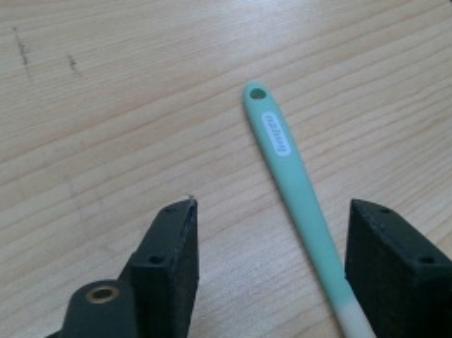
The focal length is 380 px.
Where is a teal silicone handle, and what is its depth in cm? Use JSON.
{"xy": [267, 123], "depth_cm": 16.7}
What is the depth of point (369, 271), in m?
0.09
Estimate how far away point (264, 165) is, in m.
0.17
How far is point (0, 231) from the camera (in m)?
0.15
